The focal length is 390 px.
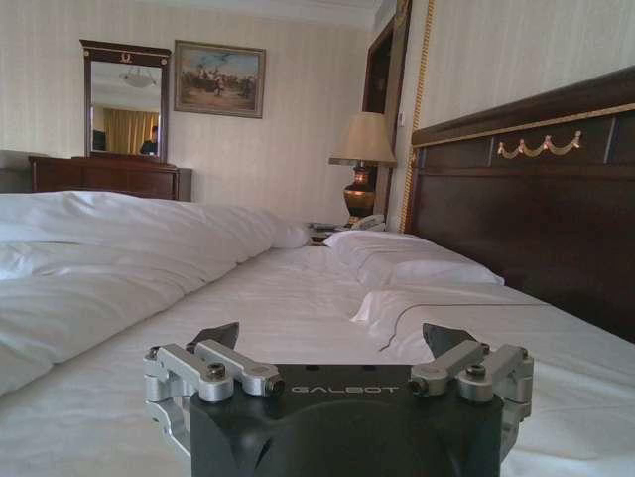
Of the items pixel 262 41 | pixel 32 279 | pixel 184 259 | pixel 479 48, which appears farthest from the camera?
pixel 262 41

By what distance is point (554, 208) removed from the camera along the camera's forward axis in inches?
38.63

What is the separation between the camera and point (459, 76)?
164.4cm

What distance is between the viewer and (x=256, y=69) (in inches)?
135.57

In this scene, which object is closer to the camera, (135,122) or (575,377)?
(575,377)

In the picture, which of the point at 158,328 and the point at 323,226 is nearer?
the point at 158,328

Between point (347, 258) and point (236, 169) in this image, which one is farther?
point (236, 169)

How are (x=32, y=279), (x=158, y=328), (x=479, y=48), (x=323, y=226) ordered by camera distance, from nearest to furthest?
(x=32, y=279), (x=158, y=328), (x=479, y=48), (x=323, y=226)

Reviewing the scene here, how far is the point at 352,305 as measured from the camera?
1.077 meters

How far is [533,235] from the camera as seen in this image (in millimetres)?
1061

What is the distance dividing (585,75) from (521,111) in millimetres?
182

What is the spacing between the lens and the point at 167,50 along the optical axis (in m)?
3.327

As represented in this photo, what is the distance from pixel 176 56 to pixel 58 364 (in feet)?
11.098

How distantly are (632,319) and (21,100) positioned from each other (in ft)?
14.139

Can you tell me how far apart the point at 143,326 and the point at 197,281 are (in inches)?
9.20

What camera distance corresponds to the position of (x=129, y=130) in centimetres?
343.4

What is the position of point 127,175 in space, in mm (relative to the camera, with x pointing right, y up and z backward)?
(-1483, 542, -3103)

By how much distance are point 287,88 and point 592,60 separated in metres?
2.882

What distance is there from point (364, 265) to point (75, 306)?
0.902m

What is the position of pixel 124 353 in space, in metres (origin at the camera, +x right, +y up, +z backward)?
(-0.341, -0.200, -0.702)

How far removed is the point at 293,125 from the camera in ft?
11.679

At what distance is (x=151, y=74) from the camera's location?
3.356 meters

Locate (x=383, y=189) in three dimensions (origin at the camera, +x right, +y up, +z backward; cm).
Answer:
(48.5, 36.5, -264.9)
